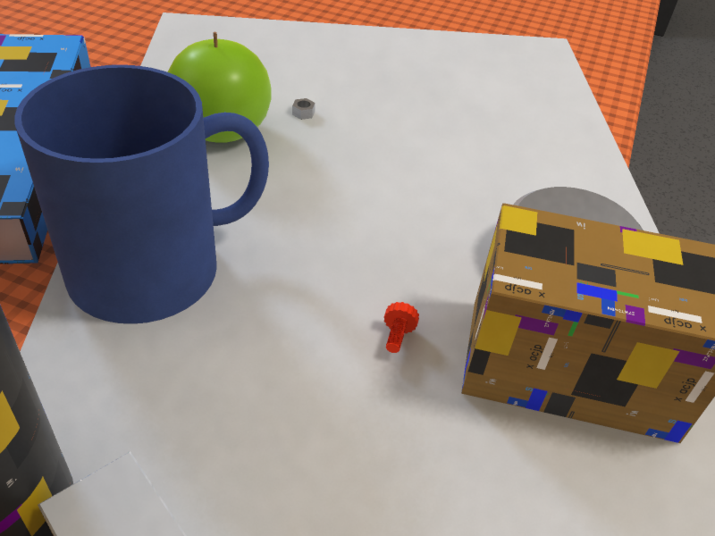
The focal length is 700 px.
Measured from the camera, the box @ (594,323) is 316 mm away.
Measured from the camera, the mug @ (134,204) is 334 mm away.
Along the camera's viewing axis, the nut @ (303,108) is 543 mm out.
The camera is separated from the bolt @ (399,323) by 387 mm.
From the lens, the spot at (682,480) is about 345 mm away.
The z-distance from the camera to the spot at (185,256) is 376 mm.
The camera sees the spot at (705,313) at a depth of 318 mm.
